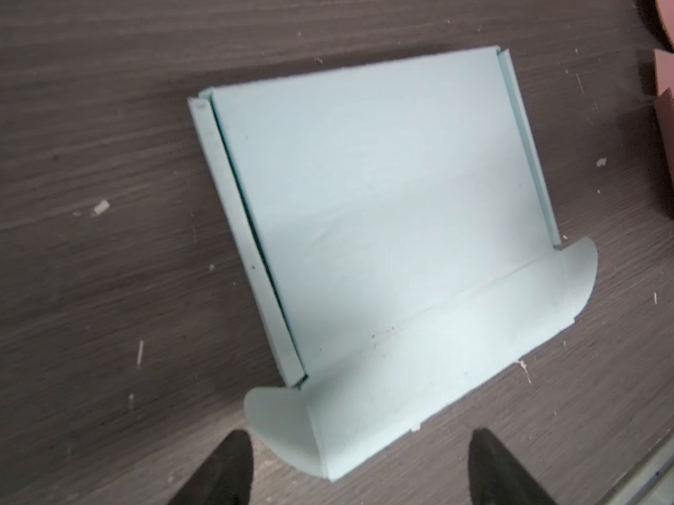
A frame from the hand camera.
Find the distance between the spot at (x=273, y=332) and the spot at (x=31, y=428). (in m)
Approx. 0.098m.

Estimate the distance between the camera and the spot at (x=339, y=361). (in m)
Approx. 0.129m.

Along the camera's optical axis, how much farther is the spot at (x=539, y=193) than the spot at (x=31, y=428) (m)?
Approx. 0.037m.

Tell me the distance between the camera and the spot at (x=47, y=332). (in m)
Approx. 0.136m.

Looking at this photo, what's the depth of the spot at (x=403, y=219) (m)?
Approx. 0.143m.

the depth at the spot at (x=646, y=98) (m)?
Approx. 0.275m.

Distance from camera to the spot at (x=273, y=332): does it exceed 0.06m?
Yes.

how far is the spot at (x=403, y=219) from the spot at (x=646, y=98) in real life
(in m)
Approx. 0.292m.

